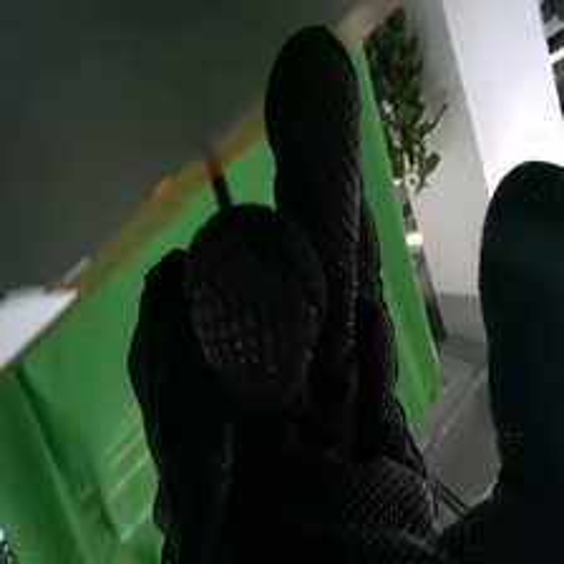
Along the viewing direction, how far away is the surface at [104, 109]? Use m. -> 0.149 m
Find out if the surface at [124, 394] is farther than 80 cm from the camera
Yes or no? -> Yes
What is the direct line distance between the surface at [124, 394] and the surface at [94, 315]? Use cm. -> 20.8 cm
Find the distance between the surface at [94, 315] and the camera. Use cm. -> 110.0 cm
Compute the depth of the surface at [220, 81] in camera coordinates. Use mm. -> 224 mm
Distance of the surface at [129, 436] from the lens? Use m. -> 1.141 m
